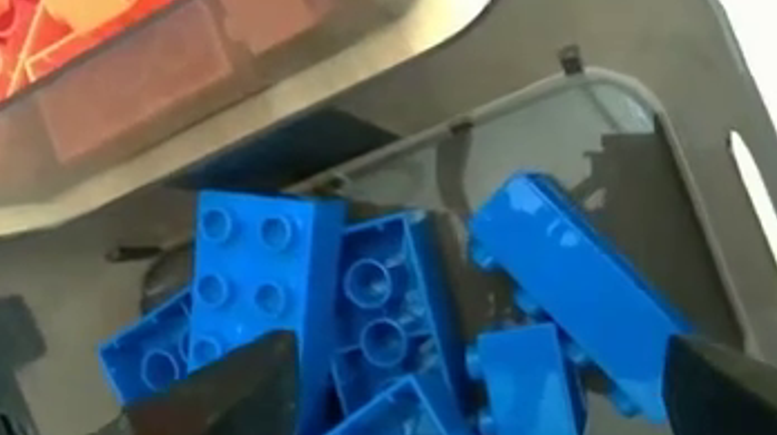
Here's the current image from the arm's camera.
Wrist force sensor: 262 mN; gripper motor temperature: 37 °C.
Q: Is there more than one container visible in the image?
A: Yes, more than one container is visible.
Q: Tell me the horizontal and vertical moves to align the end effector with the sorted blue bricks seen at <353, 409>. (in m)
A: 0.029 metres left / 0.054 metres down.
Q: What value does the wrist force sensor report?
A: The wrist force sensor reports 262 mN.
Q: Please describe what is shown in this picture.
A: The picture shows several blue toy building bricks in a clear container on a dark grey surface, with part of another container holding reddish-orange pieces at the upper left and dark, blurred shapes at the lower edge.
